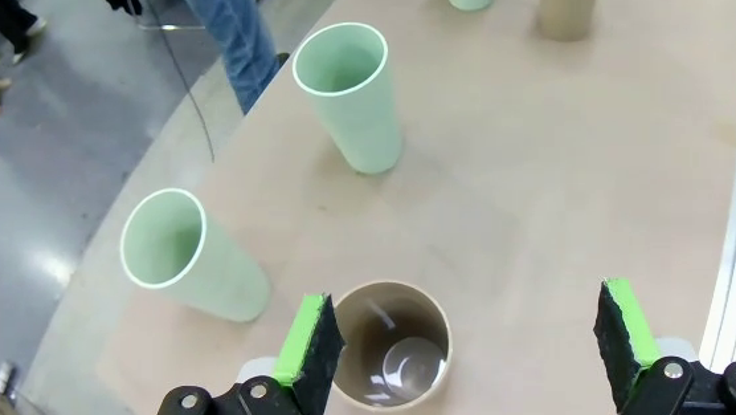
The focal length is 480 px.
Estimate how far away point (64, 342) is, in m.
1.34
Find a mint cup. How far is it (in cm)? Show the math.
Position in the image: (342, 70)
Edge pixels: (314, 105), (391, 93)
Size in the image = sqrt((391 - 314)^2 + (105 - 93)^2) = 78 px
Actual size ≈ 7.2 cm
Depth = focal length * actual size / size in the image = 480 * 7.2 / 78 = 44.3 cm
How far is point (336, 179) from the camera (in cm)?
54.0
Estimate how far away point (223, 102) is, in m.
1.82
